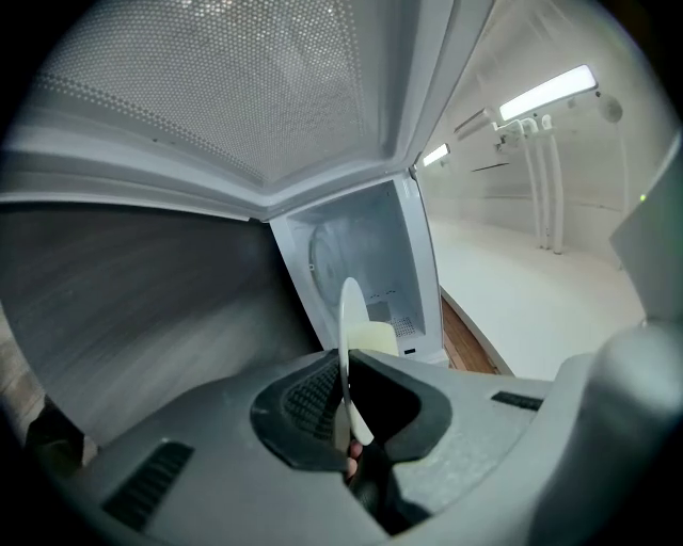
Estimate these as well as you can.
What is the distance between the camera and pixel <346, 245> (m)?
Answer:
0.523 m
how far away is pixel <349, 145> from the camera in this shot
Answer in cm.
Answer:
12.8 cm
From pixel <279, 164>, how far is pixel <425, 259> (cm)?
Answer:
23.4 cm
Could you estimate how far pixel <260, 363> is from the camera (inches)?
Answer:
6.8 in
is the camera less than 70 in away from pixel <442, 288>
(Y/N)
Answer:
Y
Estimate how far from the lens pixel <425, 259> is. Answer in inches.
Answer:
9.4 in
